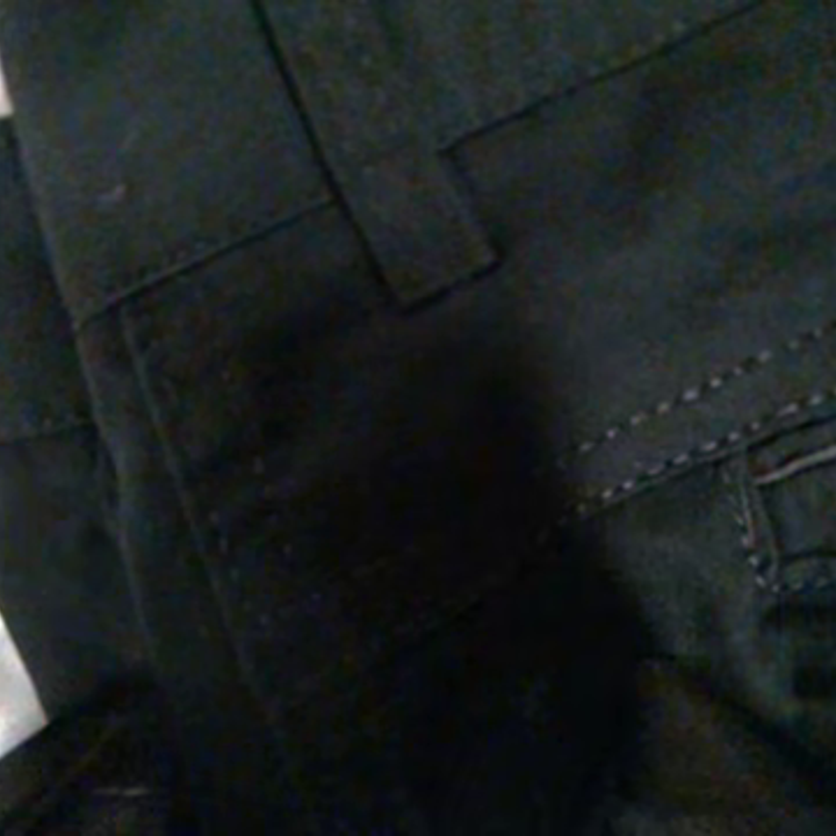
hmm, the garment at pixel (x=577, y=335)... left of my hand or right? Right
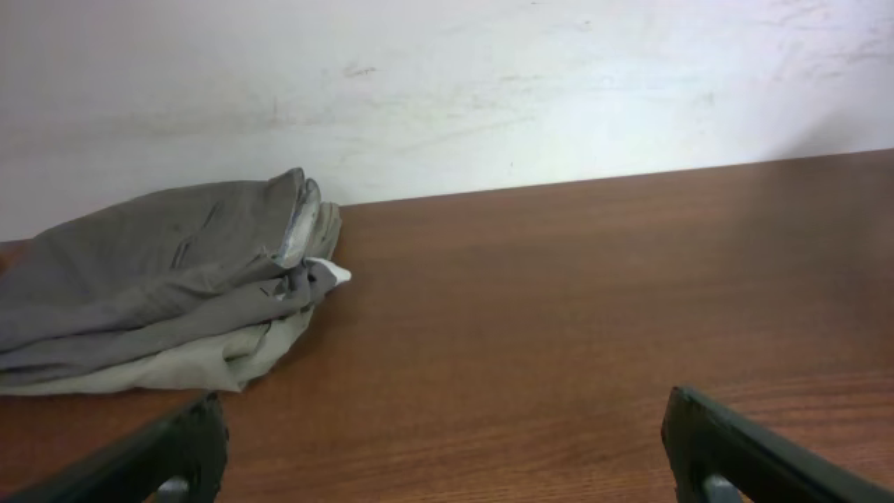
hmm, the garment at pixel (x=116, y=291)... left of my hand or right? Left
